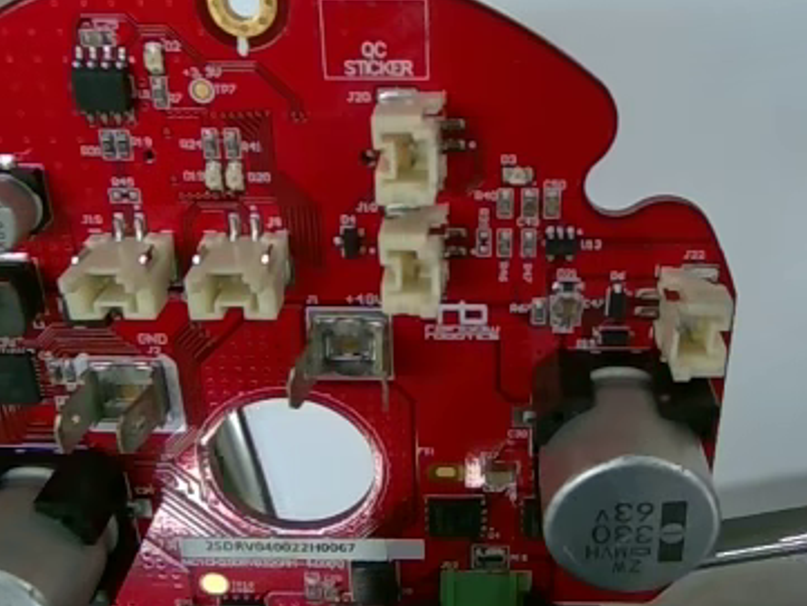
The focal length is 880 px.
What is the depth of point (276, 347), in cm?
9.6
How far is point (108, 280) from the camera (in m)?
0.09
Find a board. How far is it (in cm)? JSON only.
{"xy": [235, 99], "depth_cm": 8.6}
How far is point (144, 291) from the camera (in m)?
0.09
